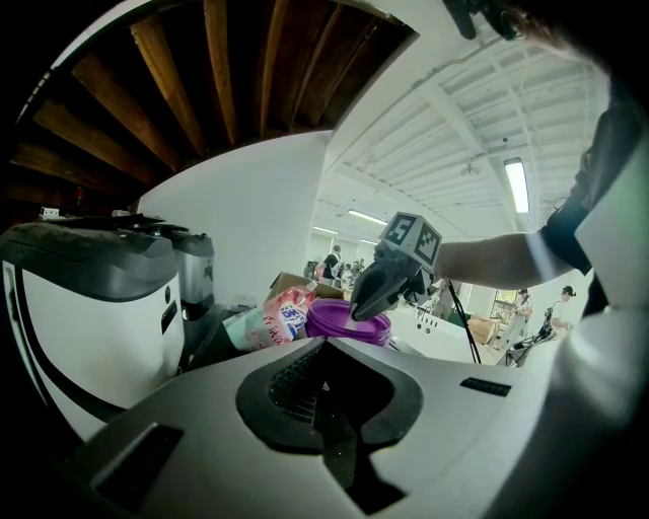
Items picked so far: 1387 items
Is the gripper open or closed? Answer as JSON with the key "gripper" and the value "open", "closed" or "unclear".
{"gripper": "unclear"}
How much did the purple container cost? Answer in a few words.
Can't tell from the photo.
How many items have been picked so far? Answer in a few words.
1387 items
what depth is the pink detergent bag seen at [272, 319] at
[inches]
13.7
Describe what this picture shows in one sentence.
In a fisheye view of a bright indoor space, a person's arm reaches toward a dark device with black-and-white square markers, near a purple container and a pink and white bag, with people in the background.
